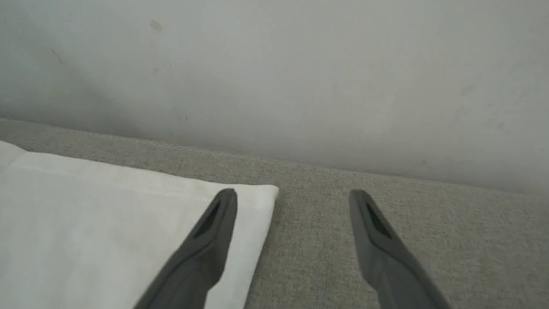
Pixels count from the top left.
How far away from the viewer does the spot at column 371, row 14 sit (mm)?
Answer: It's about 213 millimetres away.
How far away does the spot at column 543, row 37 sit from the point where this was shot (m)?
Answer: 0.193 metres.
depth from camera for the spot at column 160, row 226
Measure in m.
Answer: That's 0.174 metres.
